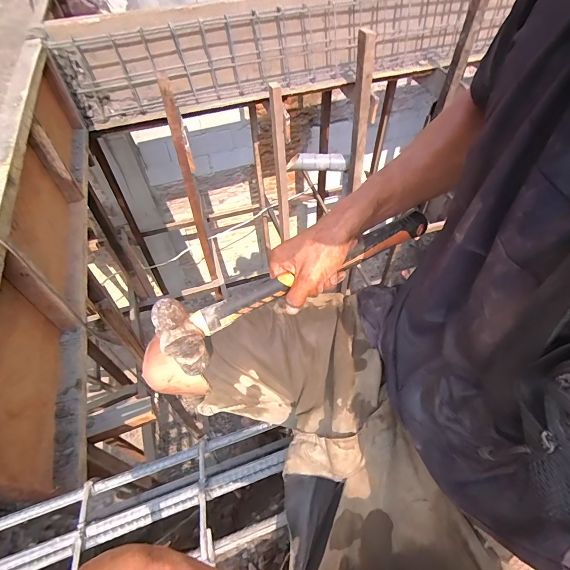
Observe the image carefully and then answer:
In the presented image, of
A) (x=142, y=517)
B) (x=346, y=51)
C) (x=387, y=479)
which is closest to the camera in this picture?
(x=387, y=479)

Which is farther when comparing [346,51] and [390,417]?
[346,51]

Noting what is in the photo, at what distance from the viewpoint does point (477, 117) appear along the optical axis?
0.37 metres

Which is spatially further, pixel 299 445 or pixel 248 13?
pixel 248 13

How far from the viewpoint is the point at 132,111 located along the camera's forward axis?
170.5 cm

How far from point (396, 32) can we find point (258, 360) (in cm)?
219.4

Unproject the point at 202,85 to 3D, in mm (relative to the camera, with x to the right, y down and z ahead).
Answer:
(-440, -1069, 1803)

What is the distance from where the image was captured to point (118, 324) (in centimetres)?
155.8

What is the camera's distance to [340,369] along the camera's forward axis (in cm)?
41.7

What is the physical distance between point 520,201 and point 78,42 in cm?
193.4

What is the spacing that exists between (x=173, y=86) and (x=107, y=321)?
1.20 metres

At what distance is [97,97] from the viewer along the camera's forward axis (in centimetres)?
159.8

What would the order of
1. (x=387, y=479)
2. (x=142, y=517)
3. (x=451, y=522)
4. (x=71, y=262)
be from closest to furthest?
(x=451, y=522)
(x=387, y=479)
(x=142, y=517)
(x=71, y=262)

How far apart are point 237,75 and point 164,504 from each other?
193.9 centimetres

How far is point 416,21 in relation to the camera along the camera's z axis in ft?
6.21

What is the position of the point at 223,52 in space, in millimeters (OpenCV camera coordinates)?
(-317, -1205, 1744)

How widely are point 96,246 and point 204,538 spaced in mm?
2610

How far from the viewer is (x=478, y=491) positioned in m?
0.28

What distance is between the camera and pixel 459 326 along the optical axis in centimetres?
27.3

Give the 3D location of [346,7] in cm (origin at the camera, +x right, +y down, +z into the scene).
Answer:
(32.1, -145.4, 176.5)

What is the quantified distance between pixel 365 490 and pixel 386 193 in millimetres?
316

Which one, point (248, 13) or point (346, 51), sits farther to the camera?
point (346, 51)

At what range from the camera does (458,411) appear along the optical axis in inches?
11.50
